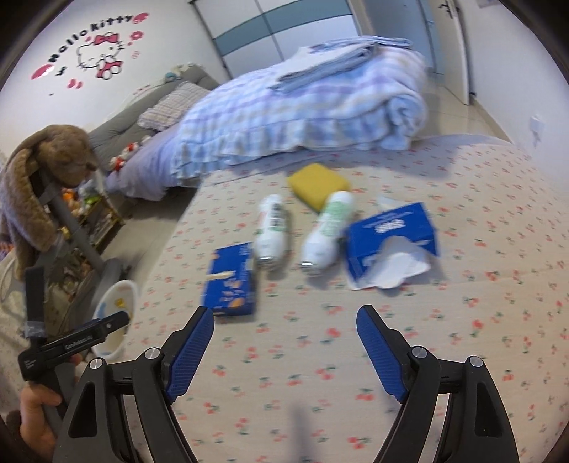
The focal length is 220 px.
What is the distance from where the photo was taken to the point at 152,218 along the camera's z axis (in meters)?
1.250

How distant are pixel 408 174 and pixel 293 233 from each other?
0.678 ft

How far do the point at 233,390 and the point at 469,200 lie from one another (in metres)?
0.383

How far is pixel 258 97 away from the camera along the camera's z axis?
0.362 metres

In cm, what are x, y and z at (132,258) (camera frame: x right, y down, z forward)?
(-89.3, 4.6, 104.8)

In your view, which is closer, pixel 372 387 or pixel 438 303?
pixel 372 387

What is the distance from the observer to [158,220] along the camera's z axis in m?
1.181

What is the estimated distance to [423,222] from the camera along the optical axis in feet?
0.613

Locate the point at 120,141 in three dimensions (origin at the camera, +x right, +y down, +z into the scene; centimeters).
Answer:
(-129.0, -85.0, 117.6)

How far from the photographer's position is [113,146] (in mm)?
1146

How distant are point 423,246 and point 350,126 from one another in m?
0.235

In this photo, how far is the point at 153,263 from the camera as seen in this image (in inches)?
36.62

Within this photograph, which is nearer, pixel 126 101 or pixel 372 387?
pixel 372 387

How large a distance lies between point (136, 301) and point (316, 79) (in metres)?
0.515

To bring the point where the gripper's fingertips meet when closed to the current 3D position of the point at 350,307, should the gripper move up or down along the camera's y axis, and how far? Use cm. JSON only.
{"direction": "down", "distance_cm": 2.1}

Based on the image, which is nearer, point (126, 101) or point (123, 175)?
point (123, 175)

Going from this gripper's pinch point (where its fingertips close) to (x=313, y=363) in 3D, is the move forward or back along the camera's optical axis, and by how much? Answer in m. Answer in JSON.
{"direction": "forward", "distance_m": 0.057}

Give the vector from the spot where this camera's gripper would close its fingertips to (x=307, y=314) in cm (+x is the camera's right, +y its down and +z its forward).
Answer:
(2.1, 2.9, 9.2)

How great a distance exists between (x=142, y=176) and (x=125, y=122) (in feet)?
2.898

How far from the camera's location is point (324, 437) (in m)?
0.137

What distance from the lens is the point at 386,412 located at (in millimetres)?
135

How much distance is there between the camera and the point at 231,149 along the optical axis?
410 millimetres

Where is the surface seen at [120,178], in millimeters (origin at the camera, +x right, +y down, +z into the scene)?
(-1110, -481, 1096)

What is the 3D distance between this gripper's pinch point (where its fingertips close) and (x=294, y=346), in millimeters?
94

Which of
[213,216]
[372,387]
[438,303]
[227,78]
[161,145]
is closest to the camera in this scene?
[372,387]

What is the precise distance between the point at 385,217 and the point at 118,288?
53.6 cm

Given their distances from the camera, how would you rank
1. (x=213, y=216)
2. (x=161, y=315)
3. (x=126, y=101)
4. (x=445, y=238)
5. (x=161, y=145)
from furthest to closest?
(x=126, y=101)
(x=161, y=145)
(x=213, y=216)
(x=161, y=315)
(x=445, y=238)
